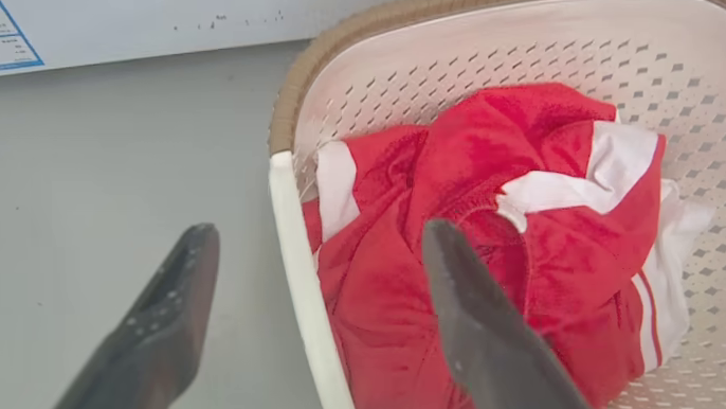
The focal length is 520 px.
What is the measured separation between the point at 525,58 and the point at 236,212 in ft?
0.680

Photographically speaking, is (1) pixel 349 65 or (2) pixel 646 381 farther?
(2) pixel 646 381

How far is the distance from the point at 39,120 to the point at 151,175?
8.5 centimetres

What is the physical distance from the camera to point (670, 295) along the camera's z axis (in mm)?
349

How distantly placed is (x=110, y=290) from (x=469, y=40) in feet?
0.863

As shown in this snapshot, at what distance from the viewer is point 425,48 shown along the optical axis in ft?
0.895

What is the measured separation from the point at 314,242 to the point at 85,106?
0.187 meters

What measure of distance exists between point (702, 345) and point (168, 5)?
39.0 cm

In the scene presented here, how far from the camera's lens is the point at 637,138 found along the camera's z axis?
0.338m

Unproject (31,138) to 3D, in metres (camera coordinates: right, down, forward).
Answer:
(-0.222, -0.045, 0.335)

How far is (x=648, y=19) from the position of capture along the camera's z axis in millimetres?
298

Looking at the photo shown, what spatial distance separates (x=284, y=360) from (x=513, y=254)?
0.157 meters

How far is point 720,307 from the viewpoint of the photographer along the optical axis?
33.5cm

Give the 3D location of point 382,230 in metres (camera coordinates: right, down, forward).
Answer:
(0.011, 0.015, 0.304)

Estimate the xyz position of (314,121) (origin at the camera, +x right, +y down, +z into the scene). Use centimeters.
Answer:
(-2.5, -4.3, 27.1)

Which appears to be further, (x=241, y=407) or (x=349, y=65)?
(x=241, y=407)

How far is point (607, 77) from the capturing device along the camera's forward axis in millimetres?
345

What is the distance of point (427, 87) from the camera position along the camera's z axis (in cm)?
31.3

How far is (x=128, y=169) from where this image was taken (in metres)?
0.342

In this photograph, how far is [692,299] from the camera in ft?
1.143
